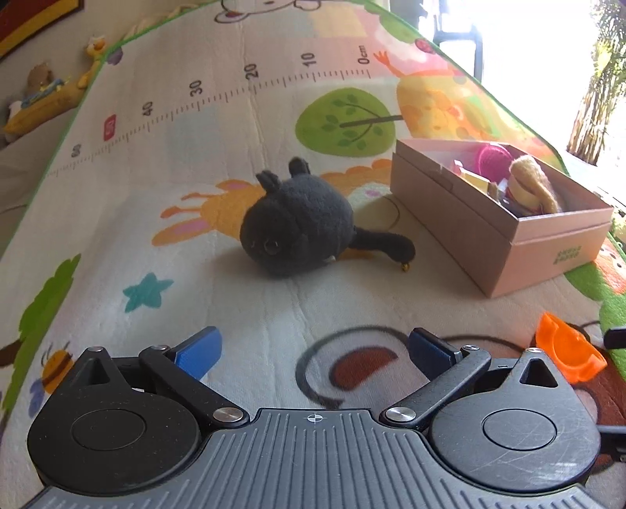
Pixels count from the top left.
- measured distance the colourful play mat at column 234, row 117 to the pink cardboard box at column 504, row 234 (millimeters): 423
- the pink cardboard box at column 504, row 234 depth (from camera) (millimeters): 170
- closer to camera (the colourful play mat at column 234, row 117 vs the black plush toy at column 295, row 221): black plush toy
